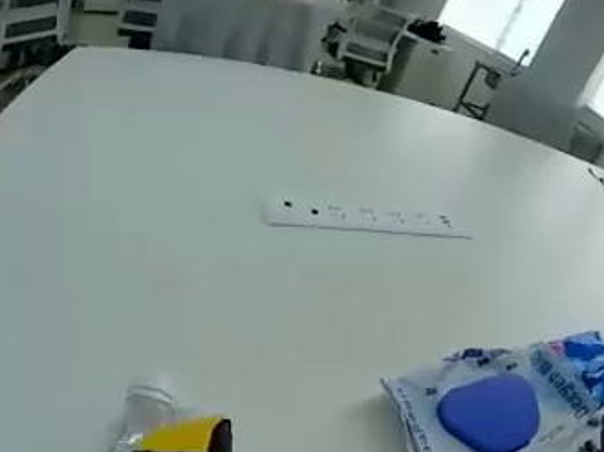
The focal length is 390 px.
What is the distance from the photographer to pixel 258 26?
95.5cm

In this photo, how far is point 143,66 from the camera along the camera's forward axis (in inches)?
28.64

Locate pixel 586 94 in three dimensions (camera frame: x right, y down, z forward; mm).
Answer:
(1979, -1033, 2124)

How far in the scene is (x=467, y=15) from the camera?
3.444 m

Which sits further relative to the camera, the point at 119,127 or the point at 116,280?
the point at 119,127

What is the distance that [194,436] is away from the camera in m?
0.093

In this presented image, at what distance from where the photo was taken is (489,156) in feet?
2.762

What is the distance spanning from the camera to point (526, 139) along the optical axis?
1.157 m

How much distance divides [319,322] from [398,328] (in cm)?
7.7

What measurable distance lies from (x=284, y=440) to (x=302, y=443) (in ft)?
0.042

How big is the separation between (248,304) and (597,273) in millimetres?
600

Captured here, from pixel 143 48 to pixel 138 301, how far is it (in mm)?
2668

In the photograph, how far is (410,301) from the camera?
0.377 meters

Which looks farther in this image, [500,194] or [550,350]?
[500,194]

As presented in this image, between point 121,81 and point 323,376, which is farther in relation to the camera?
point 121,81

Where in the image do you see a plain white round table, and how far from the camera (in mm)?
(187, 275), 337 mm

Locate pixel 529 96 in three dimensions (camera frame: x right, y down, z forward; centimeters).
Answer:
(98.7, -61.9, 145.4)

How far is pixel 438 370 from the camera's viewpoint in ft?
0.969

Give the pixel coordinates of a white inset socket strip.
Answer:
[366,216]
